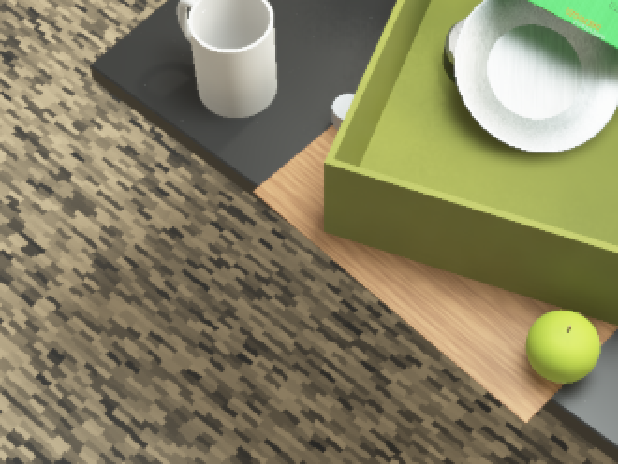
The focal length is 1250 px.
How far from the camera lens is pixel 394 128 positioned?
4.163 ft

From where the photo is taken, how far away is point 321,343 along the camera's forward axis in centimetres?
191.6

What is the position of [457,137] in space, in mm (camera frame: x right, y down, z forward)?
(150, -96, 1262)

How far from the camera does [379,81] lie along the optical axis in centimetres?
120.6

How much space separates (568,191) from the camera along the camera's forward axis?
4.025 ft

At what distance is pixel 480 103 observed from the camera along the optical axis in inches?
48.68

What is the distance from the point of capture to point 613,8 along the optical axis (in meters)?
1.188

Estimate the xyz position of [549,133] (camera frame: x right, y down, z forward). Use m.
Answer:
(0.240, -0.098, 1.244)

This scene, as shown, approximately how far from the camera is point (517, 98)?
4.115 feet

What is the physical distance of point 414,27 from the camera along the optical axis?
1.307 m
